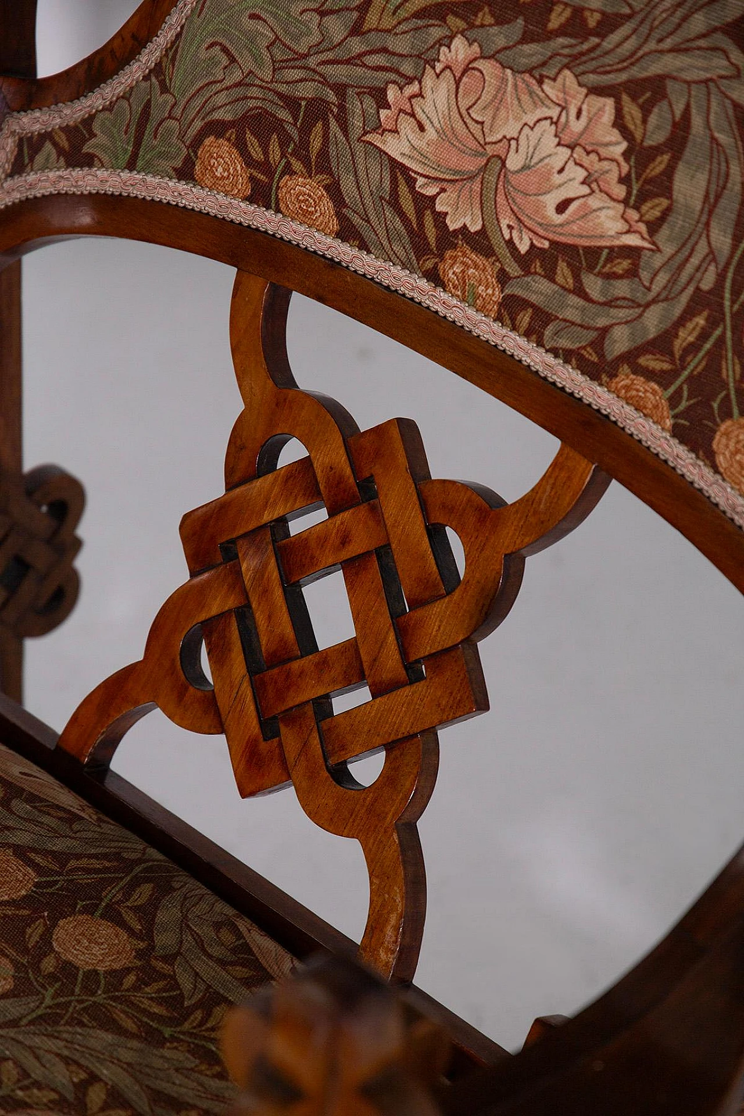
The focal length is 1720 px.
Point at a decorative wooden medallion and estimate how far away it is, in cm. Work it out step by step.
Position in the image: (384, 613)
Endpoints: (283, 294), (361, 953)
Span in pixels = √((361 − 283)² + (953 − 294)²) = 664 px
True span ≈ 21.0 cm
Depth = focal length × true span / span in pixels = 1720 × 21.0 / 664 = 54.4 cm
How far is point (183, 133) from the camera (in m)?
0.564
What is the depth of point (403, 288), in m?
0.517
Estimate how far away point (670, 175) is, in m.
0.458
